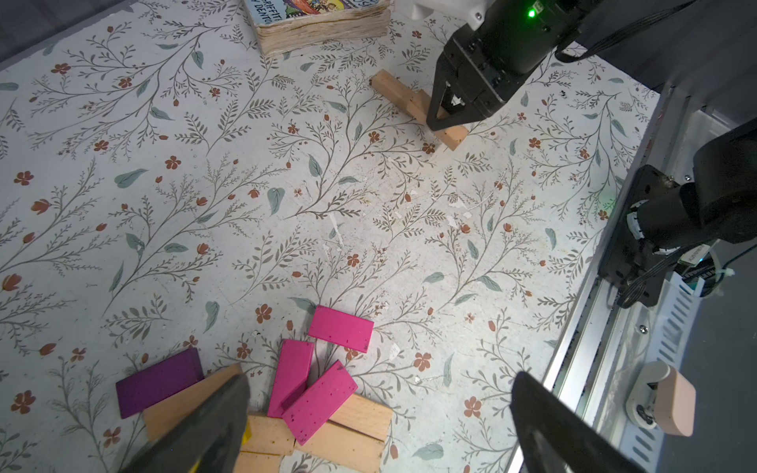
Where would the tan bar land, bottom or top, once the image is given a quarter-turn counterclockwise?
Bottom.
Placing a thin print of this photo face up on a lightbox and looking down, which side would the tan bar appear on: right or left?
Left.
